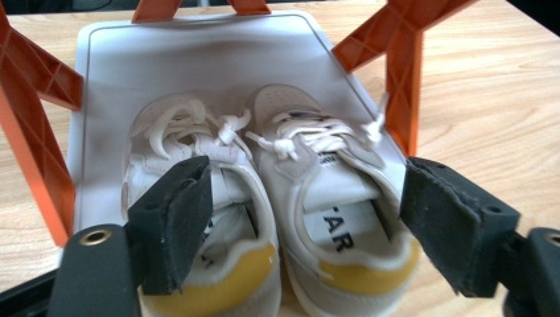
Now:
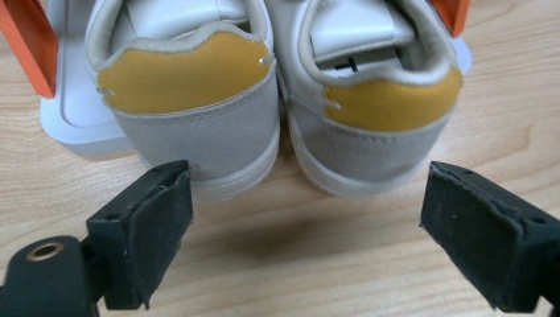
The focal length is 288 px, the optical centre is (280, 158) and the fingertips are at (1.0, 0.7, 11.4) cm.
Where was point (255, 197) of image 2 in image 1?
out of view
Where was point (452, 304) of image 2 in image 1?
out of view
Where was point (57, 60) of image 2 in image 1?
[75, 208]
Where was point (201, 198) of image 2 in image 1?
out of view
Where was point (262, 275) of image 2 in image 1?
out of view
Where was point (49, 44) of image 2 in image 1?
[68, 194]
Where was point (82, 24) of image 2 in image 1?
[98, 171]
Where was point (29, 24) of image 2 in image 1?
[53, 180]
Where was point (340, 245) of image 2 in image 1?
out of view
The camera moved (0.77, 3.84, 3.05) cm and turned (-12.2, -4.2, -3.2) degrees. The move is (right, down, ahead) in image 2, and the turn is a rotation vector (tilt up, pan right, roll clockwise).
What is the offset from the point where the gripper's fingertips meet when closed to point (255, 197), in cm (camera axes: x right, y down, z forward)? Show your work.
In image 1: out of view, so can't triangulate
Depth by eye: about 14.3 cm
Right of the camera = (x - centre x) * depth / focal length = (255 - 280) * 14.3 / 288 = -1.2 cm
Down from the camera = (y - centre y) * depth / focal length = (197 - 158) * 14.3 / 288 = 1.9 cm
From the fingertips = (right, down, depth) - fingertips = (-1.2, 1.9, 14.3) - (1.0, 0.7, 11.4) = (-2.2, 1.2, 2.9) cm
Between the fingers? no
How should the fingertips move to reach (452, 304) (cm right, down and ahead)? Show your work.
In image 1: out of view, so can't triangulate
Depth by eye: about 13.0 cm
Right of the camera: about 7.9 cm
Down from the camera: about 6.7 cm
From the fingertips = (right, down, depth) - fingertips = (7.9, 6.7, 13.0) - (1.0, 0.7, 11.4) = (6.9, 6.0, 1.6) cm
Between the fingers? no
